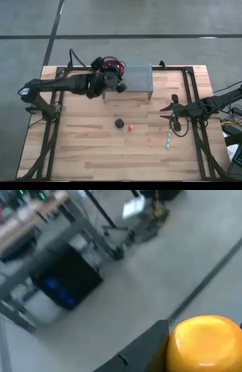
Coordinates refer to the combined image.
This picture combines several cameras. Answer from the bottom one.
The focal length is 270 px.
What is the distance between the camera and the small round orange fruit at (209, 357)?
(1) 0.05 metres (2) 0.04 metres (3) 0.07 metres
(3) 0.07 metres
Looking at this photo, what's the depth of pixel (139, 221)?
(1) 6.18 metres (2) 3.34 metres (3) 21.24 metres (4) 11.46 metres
(2) 3.34 metres
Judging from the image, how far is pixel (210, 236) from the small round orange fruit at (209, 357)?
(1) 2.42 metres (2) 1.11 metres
(1) 2.42 metres
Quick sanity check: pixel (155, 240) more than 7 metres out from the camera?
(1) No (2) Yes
(1) No
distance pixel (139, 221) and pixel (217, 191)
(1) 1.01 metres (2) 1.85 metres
(1) 1.01 metres
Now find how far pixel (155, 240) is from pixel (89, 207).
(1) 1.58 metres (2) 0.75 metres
(1) 1.58 metres
